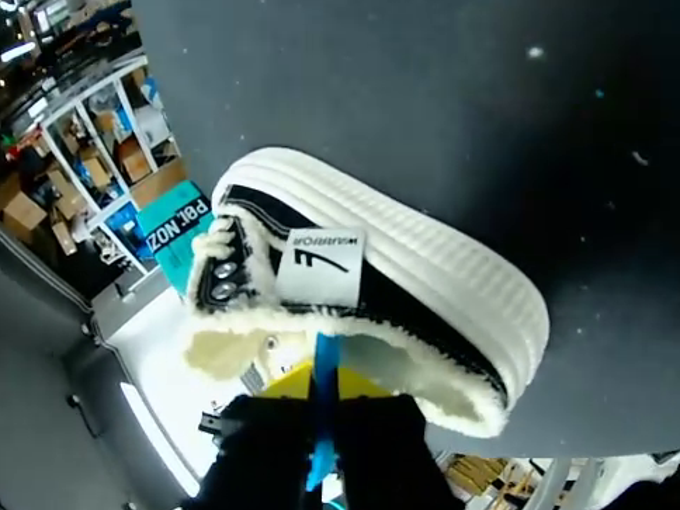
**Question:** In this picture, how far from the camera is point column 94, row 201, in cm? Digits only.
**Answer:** 206.8

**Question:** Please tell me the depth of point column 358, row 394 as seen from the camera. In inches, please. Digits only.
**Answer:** 3.4

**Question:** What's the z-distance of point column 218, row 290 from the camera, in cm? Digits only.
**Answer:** 13.4

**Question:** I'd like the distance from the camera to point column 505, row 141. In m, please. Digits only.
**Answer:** 0.079

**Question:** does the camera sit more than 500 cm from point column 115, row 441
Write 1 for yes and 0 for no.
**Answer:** 0

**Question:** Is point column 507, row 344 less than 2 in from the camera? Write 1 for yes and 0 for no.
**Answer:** 0

